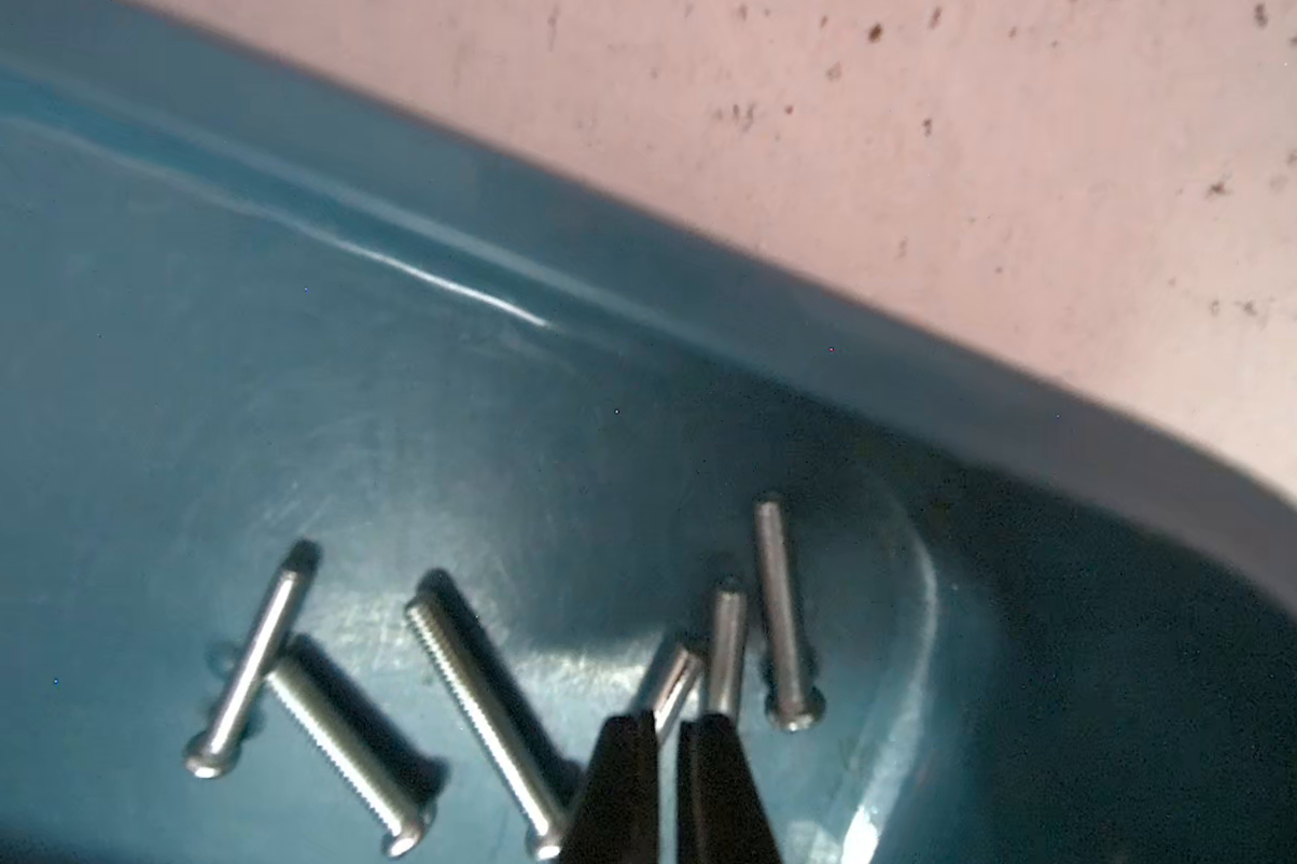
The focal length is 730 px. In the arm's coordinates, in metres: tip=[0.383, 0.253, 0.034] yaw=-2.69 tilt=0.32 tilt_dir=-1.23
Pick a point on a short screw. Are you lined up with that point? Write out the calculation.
Short screw: pixel (678, 676)
Going straight down, the gripper lands at: (693, 673)
Gap right in the picture ≈ -0.003 m
Gap up in the picture ≈ -0.001 m
Picture right, in the arm's axes = (cos(yaw), sin(yaw)) = (cos(-2.69), sin(-2.69)) = (-0.900, -0.436)
Picture up, in the arm's axes = (-sin(yaw), cos(yaw)) = (0.436, -0.900)
Move = gap right · picture right + gap up · picture up = -0.003 · (-0.900, -0.436) + (-0.001) · (0.436, -0.900) = (0.002, 0.002) m
New position = tip + move = (0.383, 0.253) + (0.002, 0.002) = (0.385, 0.255) m
Distance to move = √(0.002² + 0.002²) = 0.003 m
Lined up (within 0.02 m)? 0.003 < 0.02, so yes
